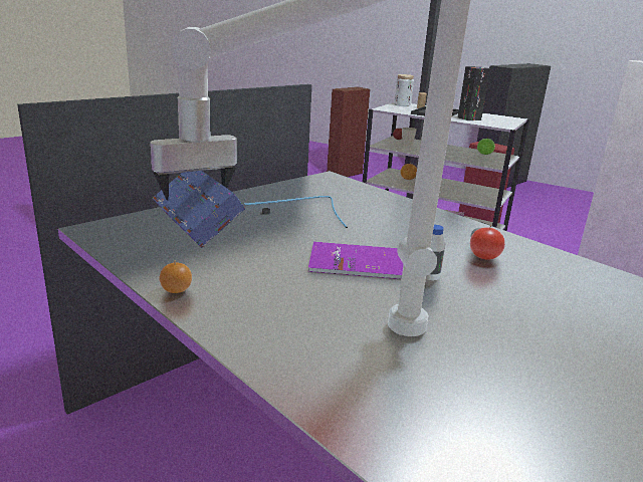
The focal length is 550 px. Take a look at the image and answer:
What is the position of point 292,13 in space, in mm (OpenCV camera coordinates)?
(-42, -330, 802)

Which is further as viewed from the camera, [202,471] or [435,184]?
[202,471]

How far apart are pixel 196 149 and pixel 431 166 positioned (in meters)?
0.385

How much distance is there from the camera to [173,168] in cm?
85.4

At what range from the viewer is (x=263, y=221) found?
1.548 meters

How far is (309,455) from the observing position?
1674 mm

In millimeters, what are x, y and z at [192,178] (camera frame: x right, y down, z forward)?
(-221, -107, 942)

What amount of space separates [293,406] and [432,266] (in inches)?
13.78

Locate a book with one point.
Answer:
[356, 260]

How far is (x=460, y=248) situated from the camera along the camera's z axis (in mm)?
1451

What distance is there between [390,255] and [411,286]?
0.342 meters

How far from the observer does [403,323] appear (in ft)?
3.385

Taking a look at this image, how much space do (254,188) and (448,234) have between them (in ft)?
2.148

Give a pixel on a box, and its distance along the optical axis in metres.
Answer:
(199,205), 0.869 metres

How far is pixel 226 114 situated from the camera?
181.9cm

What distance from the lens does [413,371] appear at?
946 mm

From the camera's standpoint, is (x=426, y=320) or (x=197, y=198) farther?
(x=426, y=320)

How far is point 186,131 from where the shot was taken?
2.773ft

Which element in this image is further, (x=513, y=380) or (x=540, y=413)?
(x=513, y=380)
